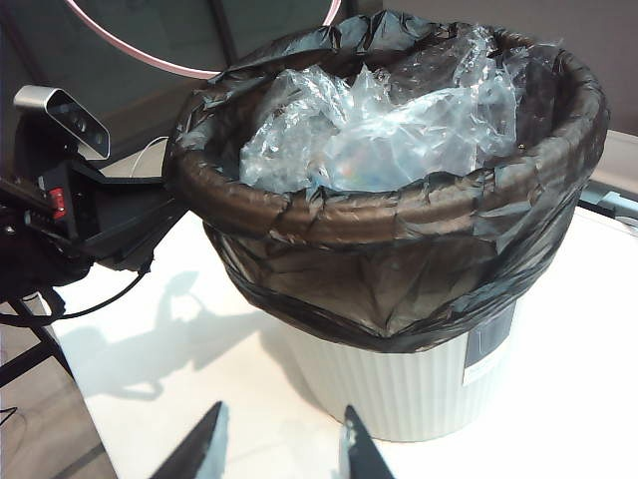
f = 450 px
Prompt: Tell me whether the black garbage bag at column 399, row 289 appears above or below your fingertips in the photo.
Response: Above

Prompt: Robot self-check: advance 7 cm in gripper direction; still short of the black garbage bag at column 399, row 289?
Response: Yes

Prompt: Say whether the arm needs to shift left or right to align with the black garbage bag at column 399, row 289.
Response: Right

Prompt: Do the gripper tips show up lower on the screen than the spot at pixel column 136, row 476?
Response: No

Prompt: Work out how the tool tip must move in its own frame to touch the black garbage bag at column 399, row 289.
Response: Right 4.2 cm / down 5.0 cm / forward 10.7 cm

